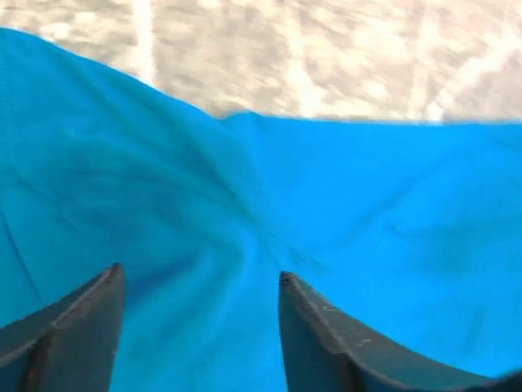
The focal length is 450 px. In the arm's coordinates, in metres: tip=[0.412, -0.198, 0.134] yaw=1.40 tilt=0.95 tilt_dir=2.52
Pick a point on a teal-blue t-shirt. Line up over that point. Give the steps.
Teal-blue t-shirt: at (48, 169)
Going straight down, the gripper lands at: (100, 247)
Offset right in the image: about -0.027 m
Offset up in the image: about 0.041 m
Image right, in the arm's axes = (cos(yaw), sin(yaw)) = (cos(1.40), sin(1.40)) = (0.170, 0.985)
Image up, in the arm's axes = (-sin(yaw), cos(yaw)) = (-0.985, 0.170)
Move = offset right * image right + offset up * image up = -0.027 * (0.170, 0.985) + 0.041 * (-0.985, 0.170) = (-0.045, -0.020) m
Goal = tip + move = (0.412, -0.198) + (-0.045, -0.020) = (0.367, -0.218) m
Distance to move = sqrt((-0.045)^2 + (-0.020)^2) = 0.049 m
Lined up before the move (within 0.02 m)? 0.049 >= 0.02, so no
